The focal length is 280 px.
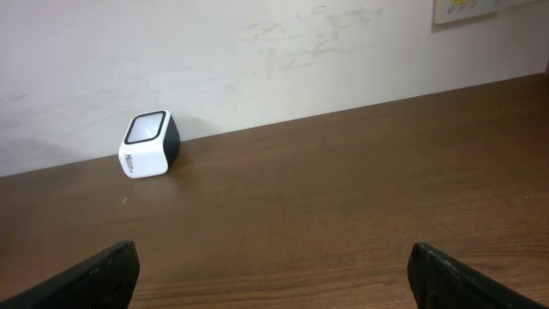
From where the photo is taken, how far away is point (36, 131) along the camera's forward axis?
0.639m

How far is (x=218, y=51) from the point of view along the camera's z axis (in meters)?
0.555

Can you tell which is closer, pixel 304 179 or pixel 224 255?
pixel 224 255

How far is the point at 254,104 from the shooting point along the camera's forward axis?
610 millimetres

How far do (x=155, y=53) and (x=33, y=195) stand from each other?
38.1 centimetres

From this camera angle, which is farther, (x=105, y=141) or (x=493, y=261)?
(x=105, y=141)

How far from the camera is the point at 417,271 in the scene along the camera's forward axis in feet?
0.292

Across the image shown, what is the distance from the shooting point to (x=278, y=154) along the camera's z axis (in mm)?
509

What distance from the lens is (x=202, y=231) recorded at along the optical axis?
14.50 inches

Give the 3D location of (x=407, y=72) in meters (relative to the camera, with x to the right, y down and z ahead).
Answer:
(0.283, -0.168, 0.576)

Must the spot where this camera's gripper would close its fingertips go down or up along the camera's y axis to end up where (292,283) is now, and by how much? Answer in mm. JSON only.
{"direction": "down", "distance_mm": 94}

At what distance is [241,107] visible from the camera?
0.614 metres

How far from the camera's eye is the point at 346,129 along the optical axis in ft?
1.774

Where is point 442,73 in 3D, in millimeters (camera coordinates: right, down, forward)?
(355, -167, 576)

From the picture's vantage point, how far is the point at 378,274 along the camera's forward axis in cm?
26.7

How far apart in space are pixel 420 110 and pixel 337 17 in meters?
0.242

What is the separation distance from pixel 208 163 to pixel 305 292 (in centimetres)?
32.4

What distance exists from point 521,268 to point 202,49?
0.565m

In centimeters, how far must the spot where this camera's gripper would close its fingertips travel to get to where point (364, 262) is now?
22.2

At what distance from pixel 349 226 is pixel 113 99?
0.555 metres

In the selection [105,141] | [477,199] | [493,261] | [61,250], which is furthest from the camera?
[105,141]

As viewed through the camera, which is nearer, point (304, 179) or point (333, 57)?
point (304, 179)

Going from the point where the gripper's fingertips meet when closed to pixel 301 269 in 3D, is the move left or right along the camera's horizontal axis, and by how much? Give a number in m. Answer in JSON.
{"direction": "right", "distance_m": 0.031}

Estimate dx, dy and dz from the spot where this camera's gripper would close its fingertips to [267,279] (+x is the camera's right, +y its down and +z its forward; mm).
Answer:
(-5, 95, 192)

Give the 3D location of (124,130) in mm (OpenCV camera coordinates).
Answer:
(-340, -52, 640)

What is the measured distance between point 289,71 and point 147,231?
0.395 metres

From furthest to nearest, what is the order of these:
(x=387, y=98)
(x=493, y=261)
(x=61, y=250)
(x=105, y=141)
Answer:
(x=105, y=141)
(x=387, y=98)
(x=61, y=250)
(x=493, y=261)
